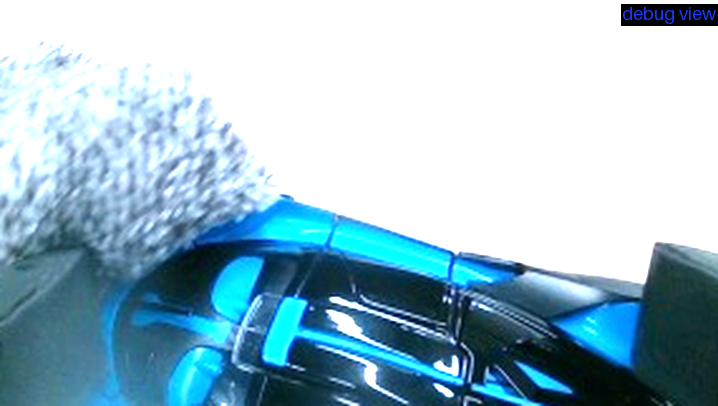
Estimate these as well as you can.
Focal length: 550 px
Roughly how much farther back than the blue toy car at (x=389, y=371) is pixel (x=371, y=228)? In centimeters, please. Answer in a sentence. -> Pixel (x=371, y=228) is more remote from the camera than the blue toy car at (x=389, y=371) by 2.1cm.
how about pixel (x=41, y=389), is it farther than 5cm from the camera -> Yes.
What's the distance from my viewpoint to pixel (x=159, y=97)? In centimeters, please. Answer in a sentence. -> In camera coordinates, pixel (x=159, y=97) has a depth of 8.3cm.
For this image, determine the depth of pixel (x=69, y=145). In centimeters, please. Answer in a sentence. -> By my estimate, pixel (x=69, y=145) is 8.1cm from the camera.
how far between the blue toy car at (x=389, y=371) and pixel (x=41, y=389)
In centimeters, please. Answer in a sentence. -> The estimated distance from pixel (x=41, y=389) to the blue toy car at (x=389, y=371) is 5.0cm.
